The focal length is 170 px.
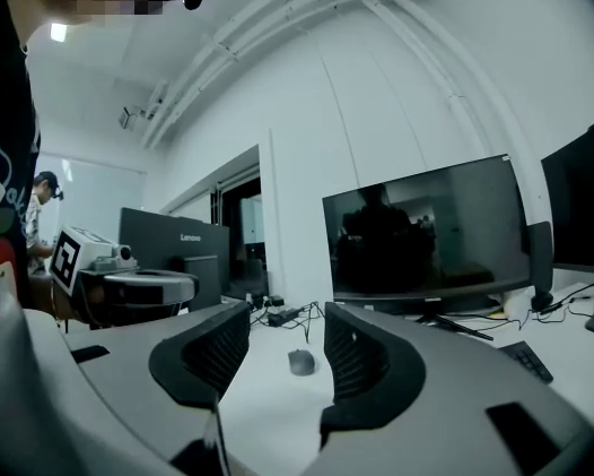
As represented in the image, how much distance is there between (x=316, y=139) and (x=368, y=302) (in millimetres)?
817

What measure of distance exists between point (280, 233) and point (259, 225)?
0.448m

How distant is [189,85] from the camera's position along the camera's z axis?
1.242m

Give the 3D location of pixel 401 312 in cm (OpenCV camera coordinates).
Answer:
(36.5, 26.4, 53.8)

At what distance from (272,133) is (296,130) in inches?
7.49

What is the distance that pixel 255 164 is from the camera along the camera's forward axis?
1.288 m

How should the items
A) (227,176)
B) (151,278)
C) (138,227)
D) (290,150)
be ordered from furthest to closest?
(227,176), (290,150), (138,227), (151,278)

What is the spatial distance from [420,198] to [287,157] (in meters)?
0.756

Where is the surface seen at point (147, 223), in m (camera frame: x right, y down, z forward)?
(-0.428, -0.033, 0.385)

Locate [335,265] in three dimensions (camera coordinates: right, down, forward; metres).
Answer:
(0.131, 0.092, 0.572)

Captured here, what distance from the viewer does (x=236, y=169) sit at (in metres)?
1.333

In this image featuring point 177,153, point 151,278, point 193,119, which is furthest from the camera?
point 177,153

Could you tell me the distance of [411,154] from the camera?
24.36 inches

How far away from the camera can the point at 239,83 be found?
1.234 meters

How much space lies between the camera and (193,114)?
175.3 centimetres

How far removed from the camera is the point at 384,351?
63 mm

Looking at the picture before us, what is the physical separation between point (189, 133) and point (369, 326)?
8.621 feet

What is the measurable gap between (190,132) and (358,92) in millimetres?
2102

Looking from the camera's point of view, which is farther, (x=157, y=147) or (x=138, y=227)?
(x=157, y=147)

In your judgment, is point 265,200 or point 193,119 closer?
point 265,200

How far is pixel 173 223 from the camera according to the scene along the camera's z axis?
0.483 meters

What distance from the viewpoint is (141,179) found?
6.380 feet

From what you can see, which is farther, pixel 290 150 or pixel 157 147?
pixel 157 147
